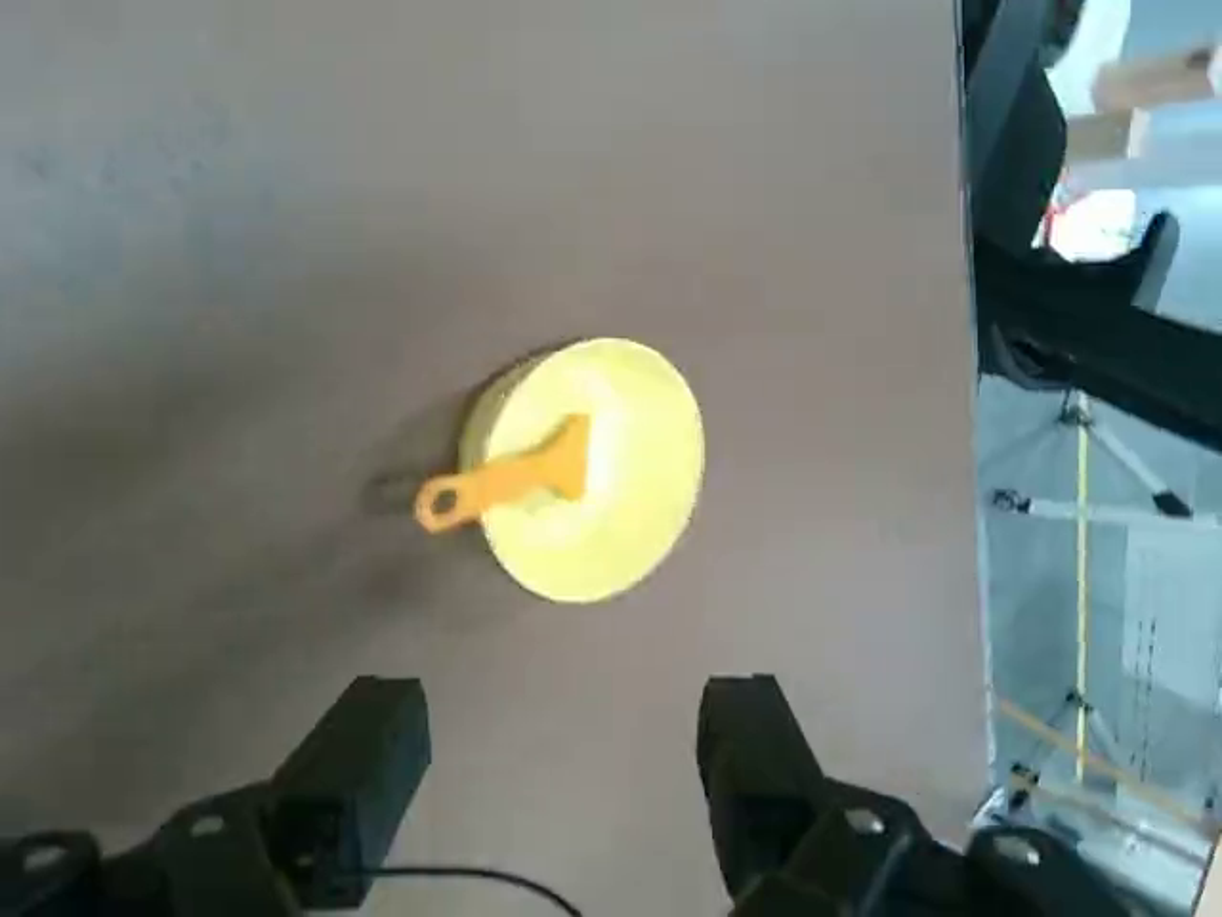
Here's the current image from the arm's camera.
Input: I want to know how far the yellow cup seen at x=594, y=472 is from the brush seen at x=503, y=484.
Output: 8.3 centimetres.
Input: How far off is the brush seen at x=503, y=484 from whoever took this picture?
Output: 30.0 centimetres.
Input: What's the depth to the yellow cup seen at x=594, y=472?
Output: 37.5 centimetres.
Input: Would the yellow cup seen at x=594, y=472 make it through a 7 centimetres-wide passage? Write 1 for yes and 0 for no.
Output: 0
